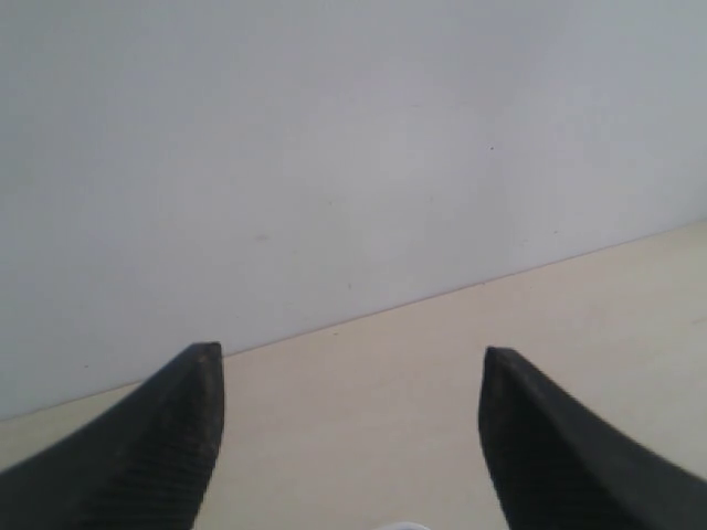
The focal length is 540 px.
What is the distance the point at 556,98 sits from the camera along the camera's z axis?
53.2 cm

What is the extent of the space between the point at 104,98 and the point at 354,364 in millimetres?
311

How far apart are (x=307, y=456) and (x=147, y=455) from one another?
38.4cm

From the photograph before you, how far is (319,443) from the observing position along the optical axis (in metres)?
0.45

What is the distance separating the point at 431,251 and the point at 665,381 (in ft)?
0.79

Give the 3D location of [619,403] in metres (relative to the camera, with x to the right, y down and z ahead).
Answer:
(0.229, 0.140, 0.470)

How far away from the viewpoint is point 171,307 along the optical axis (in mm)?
492

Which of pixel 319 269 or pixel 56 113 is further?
pixel 319 269

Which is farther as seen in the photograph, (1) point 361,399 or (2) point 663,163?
(2) point 663,163

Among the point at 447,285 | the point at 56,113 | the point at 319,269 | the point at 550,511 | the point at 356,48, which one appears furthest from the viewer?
the point at 447,285

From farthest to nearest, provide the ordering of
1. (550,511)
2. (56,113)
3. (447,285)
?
(447,285), (56,113), (550,511)

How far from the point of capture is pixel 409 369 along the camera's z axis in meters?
0.51

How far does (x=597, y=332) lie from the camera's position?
1.787ft

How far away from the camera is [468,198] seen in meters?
0.56

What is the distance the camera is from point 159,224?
447mm

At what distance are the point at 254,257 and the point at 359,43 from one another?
20.7 centimetres

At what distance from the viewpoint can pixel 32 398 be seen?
0.49 meters

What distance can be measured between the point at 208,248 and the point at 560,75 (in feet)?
1.20

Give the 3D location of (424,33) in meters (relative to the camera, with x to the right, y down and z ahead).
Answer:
(0.060, -0.169, 0.448)

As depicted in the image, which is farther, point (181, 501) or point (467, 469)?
point (467, 469)

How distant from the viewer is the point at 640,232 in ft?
2.26

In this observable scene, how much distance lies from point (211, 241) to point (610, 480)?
43.2 cm

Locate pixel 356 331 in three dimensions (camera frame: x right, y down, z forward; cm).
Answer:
(0.5, 9.4, 56.0)
